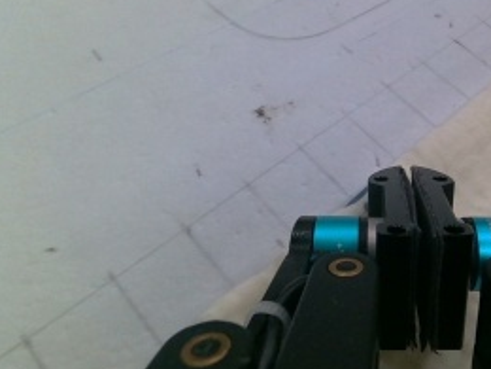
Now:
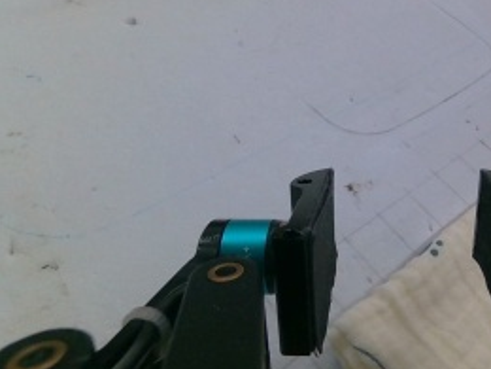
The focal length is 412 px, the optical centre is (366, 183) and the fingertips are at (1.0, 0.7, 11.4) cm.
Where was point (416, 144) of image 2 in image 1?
[362, 49]
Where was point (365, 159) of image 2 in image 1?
[286, 73]
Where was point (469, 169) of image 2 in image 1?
[437, 78]
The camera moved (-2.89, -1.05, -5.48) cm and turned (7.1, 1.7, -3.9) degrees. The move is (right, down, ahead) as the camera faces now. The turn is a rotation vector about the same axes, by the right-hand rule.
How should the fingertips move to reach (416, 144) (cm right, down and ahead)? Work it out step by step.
Same point in image 1: (362, 49)
Lens distortion: small
Corrected for the turn = (362, 49) rotated by (-7.1, -1.7, 3.9) degrees = (357, 103)
Shift in x = 357 − 416 = -59 px
Pixels from centre = 357 − 366 = -9 px
Depth = (focal length × move right − pixels from centre × move ahead) / shift = (412 × (-2.89) − (-9) × (-5.48)) / (-59) = (-1190.68 − 49.32) / (-59) = -1240 / (-59) = 21.0 cm
Right of the camera = (x − centre x) × depth / focal length = (416 − 366) × 21.0 / 412 = 2.5 cm
Down from the camera = (y − centre y) × depth / focal length = (144 − 183) × 21.0 / 412 = -2.0 cm
From the fingertips = (right, down, depth) − fingertips = (2.5, -2.0, 21.0) − (1.0, 0.7, 11.4) = (1.5, -2.7, 9.6) cm
Between the fingers? no
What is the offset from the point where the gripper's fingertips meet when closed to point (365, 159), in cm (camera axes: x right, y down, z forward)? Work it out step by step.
Same point in image 1: (286, 73)
Lens distortion: small
Corrected for the turn = (286, 73) rotated by (-7.1, -1.7, 3.9) degrees = (281, 120)
Shift in x = 281 − 365 = -84 px
Pixels from centre = 281 − 366 = -85 px
Depth = (focal length × move right − pixels from centre × move ahead) / shift = (412 × (-2.89) − (-85) × (-5.48)) / (-84) = (-1190.68 − 465.8) / (-84) = -1656.48 / (-84) = 19.7 cm
Right of the camera = (x − centre x) × depth / focal length = (365 − 366) × 19.7 / 412 = 0.0 cm
Down from the camera = (y − centre y) × depth / focal length = (159 − 183) × 19.7 / 412 = -1.1 cm
From the fingertips = (right, down, depth) − fingertips = (0.0, -1.1, 19.7) − (1.0, 0.7, 11.4) = (-1.0, -1.8, 8.3) cm
Between the fingers? no
